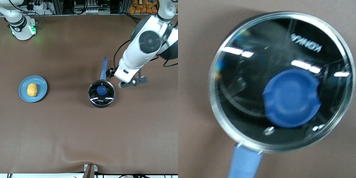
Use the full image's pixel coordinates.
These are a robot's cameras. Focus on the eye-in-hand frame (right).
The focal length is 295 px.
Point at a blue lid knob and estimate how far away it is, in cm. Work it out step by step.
Position in the image: (292, 101)
Endpoints: (288, 70), (296, 126)
Span in pixels = √((296 − 288)² + (126 − 70)²) = 57 px
Physical span ≈ 5.9 cm
Depth = focal length × physical span ÷ span in pixels = 295 × 5.9 ÷ 57 = 30.5 cm
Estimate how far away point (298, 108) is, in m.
0.303
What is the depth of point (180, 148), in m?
0.458
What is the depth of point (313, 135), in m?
0.360
